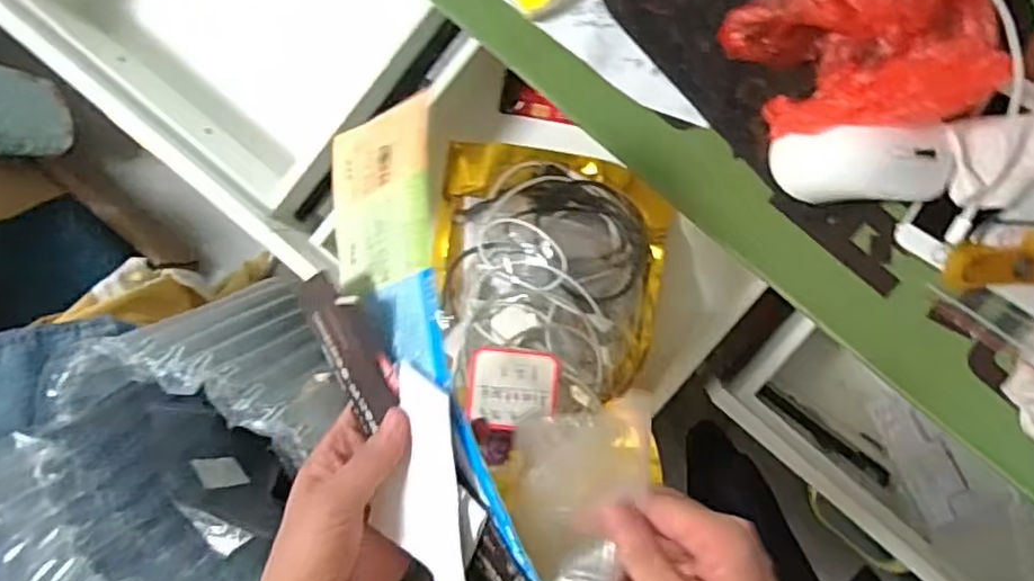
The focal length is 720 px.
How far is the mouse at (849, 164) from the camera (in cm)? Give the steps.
Edges: (768, 164), (954, 161)
Physical size ≈ 12.3 cm
Apparent size = √((954 − 768)² + (164 − 161)²) = 186 px
Depth = focal length × physical size / apparent size = 720 × 12.3 / 186 = 47.6 cm
